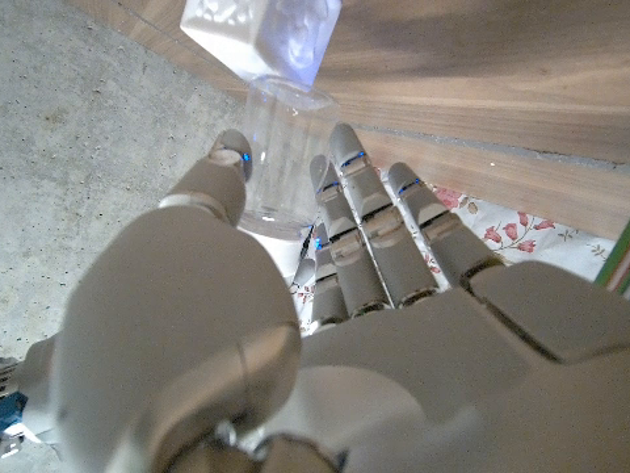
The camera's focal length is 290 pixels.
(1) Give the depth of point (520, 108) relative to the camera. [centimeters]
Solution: about 18.9 centimeters
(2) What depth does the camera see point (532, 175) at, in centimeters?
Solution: about 29.4 centimeters
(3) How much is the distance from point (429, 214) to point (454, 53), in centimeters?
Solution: about 10.6 centimeters
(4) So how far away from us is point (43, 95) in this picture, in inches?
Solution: about 20.8 inches
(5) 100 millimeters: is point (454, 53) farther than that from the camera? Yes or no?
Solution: yes
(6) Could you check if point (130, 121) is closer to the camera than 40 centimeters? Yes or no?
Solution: no
